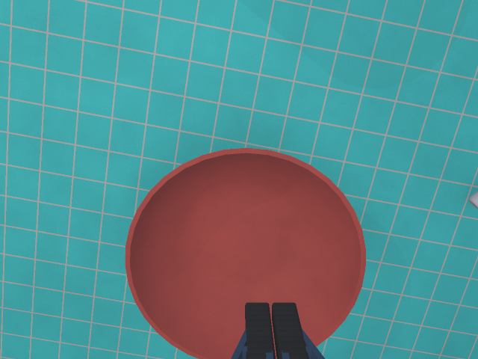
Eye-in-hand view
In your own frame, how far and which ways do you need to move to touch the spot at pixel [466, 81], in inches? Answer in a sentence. Along the gripper's own axes, the spot at pixel [466, 81] is offset from the fingertips by 5.3 in to the right, 3.3 in up and 4.9 in forward.
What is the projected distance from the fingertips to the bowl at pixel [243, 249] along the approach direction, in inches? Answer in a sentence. The gripper's remaining advance to be level with the bowl is 4.8 in.
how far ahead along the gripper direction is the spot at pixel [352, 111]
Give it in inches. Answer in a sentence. The forward distance from the fingertips along the gripper's pointing direction to the spot at pixel [352, 111] is 4.9 in.
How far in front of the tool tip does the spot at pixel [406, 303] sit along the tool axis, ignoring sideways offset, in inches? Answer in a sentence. The axial distance from the jaws to the spot at pixel [406, 303] is 4.9 in.
